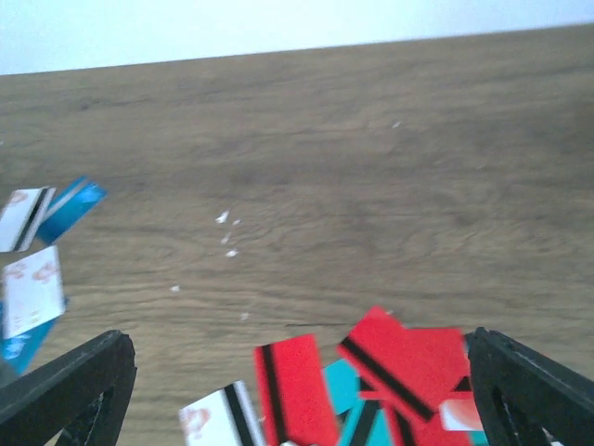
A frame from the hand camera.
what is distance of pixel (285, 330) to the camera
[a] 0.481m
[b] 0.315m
b
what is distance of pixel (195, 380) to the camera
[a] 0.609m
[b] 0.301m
b
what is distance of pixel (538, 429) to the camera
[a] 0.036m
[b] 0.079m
b
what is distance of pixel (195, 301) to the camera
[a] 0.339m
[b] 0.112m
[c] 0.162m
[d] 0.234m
a
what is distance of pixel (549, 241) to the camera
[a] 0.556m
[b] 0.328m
b
